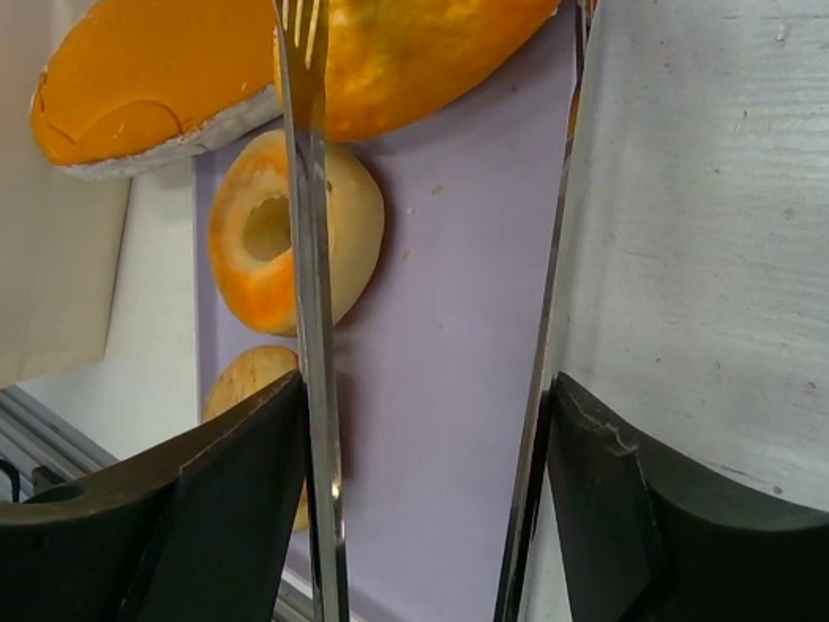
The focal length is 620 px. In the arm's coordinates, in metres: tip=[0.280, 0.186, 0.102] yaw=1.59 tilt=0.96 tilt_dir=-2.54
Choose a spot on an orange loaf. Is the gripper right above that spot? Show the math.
Orange loaf: pixel (158, 79)
Going straight down, the gripper lands at: (592, 339)
Offset right in the image ≈ -0.180 m
Offset up in the image ≈ 0.103 m
Image right, in the arm's axes = (cos(yaw), sin(yaw)) = (cos(1.59), sin(1.59)) = (-0.019, 1.000)
Image up, in the arm's axes = (-sin(yaw), cos(yaw)) = (-1.000, -0.019)
Move = offset right × image right + offset up × image up = -0.180 × (-0.019, 1.000) + 0.103 × (-1.000, -0.019) = (-0.100, -0.182) m
New position = tip + move = (0.280, 0.186) + (-0.100, -0.182) = (0.180, 0.004) m
Length of the move = √((-0.100)² + (-0.182)²) = 0.208 m
Lined up (within 0.02 m)? 0.208 ≥ 0.02, so no
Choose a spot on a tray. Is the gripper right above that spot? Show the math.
Tray: pixel (435, 346)
Going straight down, the gripper lands at: (592, 339)
Offset right in the image ≈ -0.070 m
Offset up in the image ≈ -0.010 m
Image right, in the arm's axes = (cos(yaw), sin(yaw)) = (cos(1.59), sin(1.59)) = (-0.019, 1.000)
Image up, in the arm's axes = (-sin(yaw), cos(yaw)) = (-1.000, -0.019)
Move = offset right × image right + offset up × image up = -0.070 × (-0.019, 1.000) + (-0.010) × (-1.000, -0.019) = (0.011, -0.070) m
New position = tip + move = (0.280, 0.186) + (0.011, -0.070) = (0.291, 0.116) m
Length of the move = √(0.011² + (-0.070)²) = 0.071 m
Lined up (within 0.02 m)? 0.071 ≥ 0.02, so no
